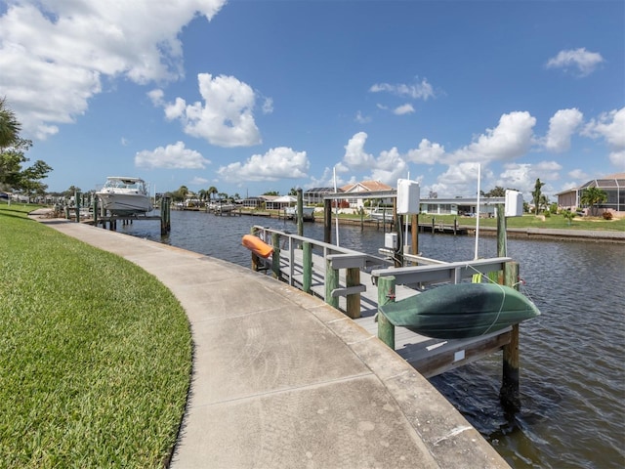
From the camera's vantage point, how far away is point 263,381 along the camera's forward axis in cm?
321

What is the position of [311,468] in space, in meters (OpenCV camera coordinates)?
(-0.01, 1.51, 2.17)

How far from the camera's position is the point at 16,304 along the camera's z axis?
438cm

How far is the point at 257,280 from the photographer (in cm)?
710

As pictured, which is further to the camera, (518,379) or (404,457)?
(518,379)

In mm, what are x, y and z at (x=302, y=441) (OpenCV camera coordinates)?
(-74, 1496, 2428)

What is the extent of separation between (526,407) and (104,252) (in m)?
10.6

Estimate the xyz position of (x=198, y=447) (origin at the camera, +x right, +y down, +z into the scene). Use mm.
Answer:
(-806, 1512, 2375)

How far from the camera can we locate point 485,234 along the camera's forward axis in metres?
34.9

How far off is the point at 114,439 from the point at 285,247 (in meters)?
11.4

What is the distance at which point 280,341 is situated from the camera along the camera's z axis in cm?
409

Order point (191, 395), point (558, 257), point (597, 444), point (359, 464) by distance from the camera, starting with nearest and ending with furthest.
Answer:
point (359, 464) → point (191, 395) → point (597, 444) → point (558, 257)

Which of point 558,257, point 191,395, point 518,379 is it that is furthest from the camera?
point 558,257

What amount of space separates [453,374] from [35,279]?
7604 mm

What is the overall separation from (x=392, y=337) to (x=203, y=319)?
2674mm

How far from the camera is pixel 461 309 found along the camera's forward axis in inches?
170

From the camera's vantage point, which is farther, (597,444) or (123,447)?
(597,444)

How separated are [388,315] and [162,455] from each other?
2631 millimetres

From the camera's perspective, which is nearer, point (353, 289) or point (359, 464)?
point (359, 464)

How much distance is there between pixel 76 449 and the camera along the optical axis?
87.4 inches

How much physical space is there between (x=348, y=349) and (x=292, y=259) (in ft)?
15.5

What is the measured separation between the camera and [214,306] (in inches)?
216

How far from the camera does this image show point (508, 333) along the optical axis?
5.64m
